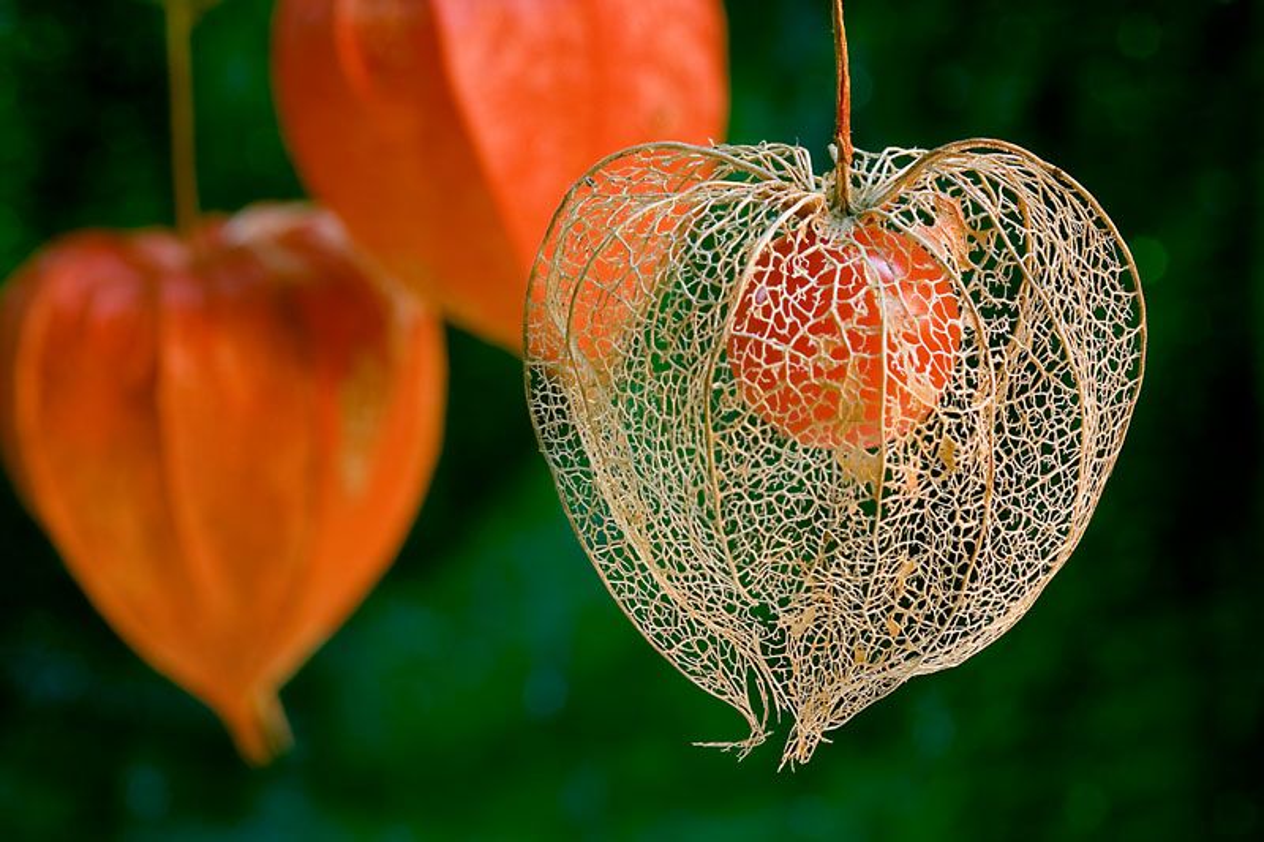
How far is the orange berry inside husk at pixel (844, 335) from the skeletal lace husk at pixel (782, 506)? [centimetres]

1.5

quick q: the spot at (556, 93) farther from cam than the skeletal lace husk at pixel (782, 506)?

yes

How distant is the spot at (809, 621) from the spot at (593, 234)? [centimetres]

3.6

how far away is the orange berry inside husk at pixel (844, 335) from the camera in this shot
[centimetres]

15.5

